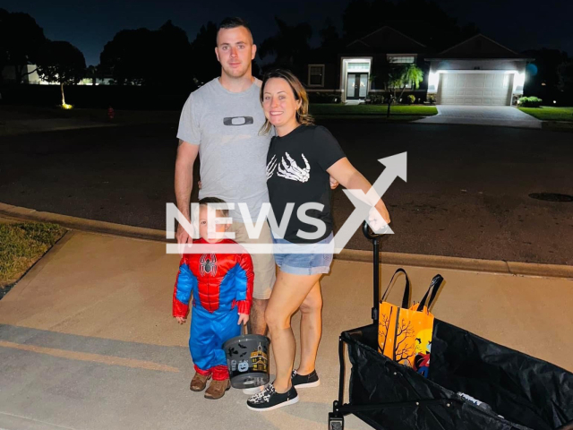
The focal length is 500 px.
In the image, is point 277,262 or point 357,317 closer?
point 277,262

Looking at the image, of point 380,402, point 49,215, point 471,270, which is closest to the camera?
point 380,402

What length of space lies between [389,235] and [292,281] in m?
3.79

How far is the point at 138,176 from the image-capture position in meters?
10.4

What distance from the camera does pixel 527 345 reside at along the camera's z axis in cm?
371

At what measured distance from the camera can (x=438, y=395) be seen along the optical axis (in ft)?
7.46

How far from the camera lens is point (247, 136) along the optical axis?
306 centimetres

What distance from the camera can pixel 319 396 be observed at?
322cm

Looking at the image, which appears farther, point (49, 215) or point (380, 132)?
point (380, 132)

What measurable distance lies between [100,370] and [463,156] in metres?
12.0

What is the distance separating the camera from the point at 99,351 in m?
3.67

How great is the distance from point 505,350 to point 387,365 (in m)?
0.63

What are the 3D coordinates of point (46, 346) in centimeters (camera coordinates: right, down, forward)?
(-180, 98, 374)

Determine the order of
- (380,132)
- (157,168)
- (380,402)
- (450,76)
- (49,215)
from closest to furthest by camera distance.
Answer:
(380,402)
(49,215)
(157,168)
(380,132)
(450,76)

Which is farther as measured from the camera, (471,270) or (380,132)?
(380,132)

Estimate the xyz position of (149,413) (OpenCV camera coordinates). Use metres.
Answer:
(-0.83, 1.20, 3.01)

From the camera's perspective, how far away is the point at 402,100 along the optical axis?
41125 mm

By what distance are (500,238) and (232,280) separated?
174 inches

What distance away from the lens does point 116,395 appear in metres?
3.17

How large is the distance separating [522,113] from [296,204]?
32.6 m

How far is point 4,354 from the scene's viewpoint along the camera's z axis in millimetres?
3627

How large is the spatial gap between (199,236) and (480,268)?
3341mm

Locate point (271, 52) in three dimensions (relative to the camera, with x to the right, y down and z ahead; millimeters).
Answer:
(-1587, -17459, 53531)
